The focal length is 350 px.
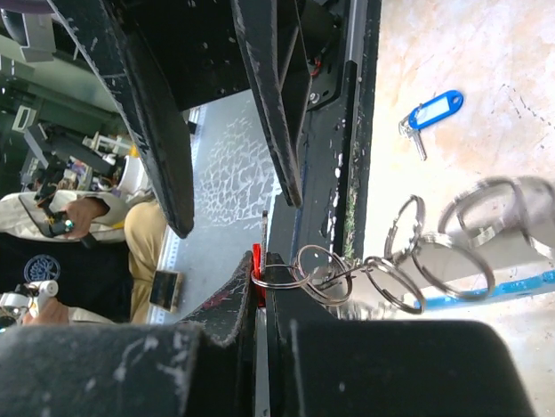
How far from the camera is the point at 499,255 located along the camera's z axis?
0.235m

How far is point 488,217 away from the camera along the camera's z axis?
0.247m

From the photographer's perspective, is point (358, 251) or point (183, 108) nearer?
point (183, 108)

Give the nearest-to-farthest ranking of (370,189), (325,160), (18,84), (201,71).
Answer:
(201,71) < (370,189) < (325,160) < (18,84)

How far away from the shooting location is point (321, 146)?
0.427 m

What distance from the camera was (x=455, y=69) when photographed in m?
0.300

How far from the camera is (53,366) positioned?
3.1 cm

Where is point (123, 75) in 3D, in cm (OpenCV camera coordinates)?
(-5.0, -4.3, 11.1)

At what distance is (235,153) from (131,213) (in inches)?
16.72

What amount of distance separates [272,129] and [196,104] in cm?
7.3

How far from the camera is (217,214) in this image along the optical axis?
0.621 m

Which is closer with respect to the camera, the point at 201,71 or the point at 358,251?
the point at 201,71

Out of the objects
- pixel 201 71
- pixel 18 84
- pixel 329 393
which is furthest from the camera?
pixel 18 84

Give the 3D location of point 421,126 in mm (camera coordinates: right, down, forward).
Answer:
(128, -73, 312)

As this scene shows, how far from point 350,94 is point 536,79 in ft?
0.668

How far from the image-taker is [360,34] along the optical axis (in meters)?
0.429

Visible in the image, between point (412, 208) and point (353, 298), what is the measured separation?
0.096 metres

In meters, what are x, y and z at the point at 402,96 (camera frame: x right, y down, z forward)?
(0.123, -0.110, 0.344)

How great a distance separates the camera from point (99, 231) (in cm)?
108.1

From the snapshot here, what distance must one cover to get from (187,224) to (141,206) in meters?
0.841

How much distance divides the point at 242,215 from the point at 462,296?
35.6 centimetres

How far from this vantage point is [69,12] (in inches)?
4.27

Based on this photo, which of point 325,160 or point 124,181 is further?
point 124,181
